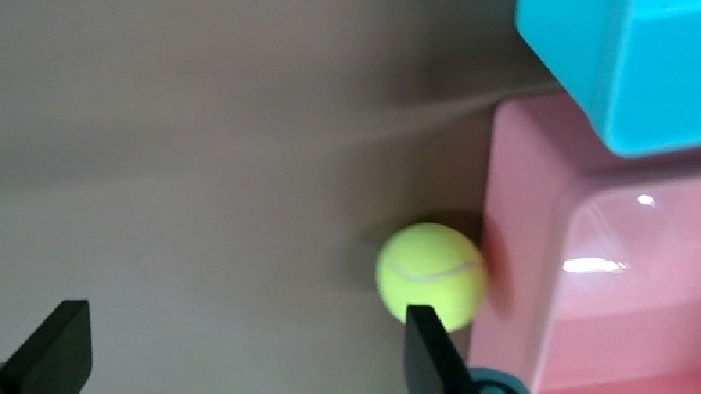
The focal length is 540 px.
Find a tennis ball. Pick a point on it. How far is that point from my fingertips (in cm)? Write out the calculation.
Where the fingertips would meet: at (251, 315), depth ~ 16.4 cm
Tennis ball: at (430, 264), depth ~ 33.6 cm
Forward = object depth - fingertip depth = 33.6 - 16.4 = 17.2 cm
Right of the fingertips ~ 10.0 cm
Down from the fingertips ~ 3.1 cm
Straight-line distance = sqrt(forward**2 + right**2 + down**2) = sqrt(17.2**2 + 10.0**2 + 3.1**2) = 20.1 cm
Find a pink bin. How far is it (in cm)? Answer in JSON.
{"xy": [606, 308], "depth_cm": 42.2}
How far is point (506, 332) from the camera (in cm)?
33.7
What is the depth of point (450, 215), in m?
0.36
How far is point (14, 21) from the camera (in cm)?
27.0
